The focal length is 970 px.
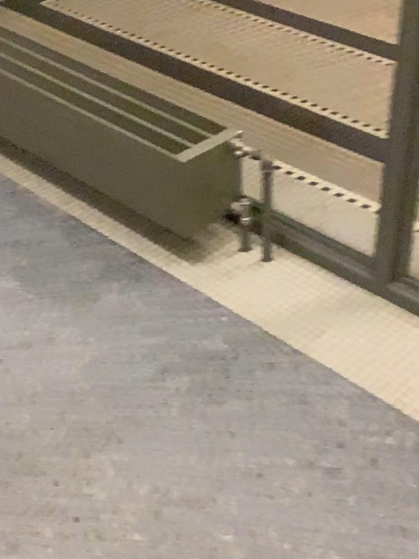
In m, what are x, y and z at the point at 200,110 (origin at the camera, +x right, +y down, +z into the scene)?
(-0.03, -0.53, 3.03)

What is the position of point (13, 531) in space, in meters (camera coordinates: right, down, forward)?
(-0.34, 0.43, 1.68)

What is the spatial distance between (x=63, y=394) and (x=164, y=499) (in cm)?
34

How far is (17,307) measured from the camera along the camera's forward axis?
7.16ft

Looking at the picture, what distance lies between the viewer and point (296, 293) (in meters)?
2.22

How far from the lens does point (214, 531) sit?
169 centimetres

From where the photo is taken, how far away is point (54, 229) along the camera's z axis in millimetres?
2432

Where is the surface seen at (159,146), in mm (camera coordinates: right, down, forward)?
(-115, -304, 2213)

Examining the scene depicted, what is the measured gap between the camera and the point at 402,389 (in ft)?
6.44

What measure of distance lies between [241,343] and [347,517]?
49cm

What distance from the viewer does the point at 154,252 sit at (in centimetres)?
234

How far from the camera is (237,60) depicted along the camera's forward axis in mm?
3284

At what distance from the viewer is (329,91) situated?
307 centimetres

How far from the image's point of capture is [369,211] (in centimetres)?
252
